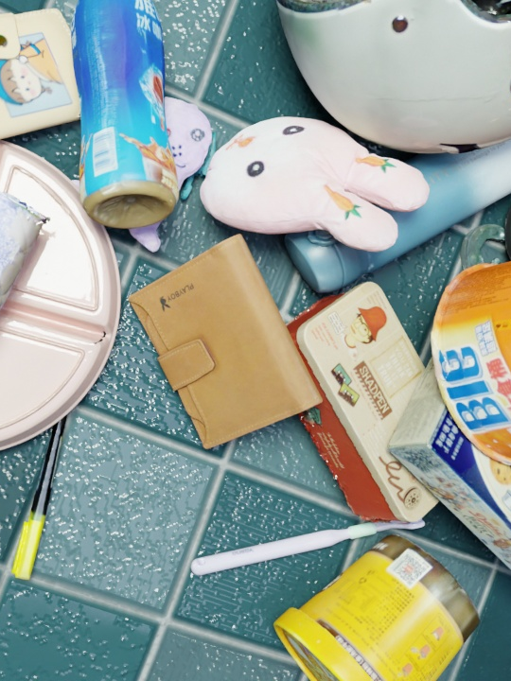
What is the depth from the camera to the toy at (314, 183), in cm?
61.5
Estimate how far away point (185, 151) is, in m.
0.616
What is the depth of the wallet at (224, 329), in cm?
62.5
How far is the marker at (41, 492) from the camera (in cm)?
63.2
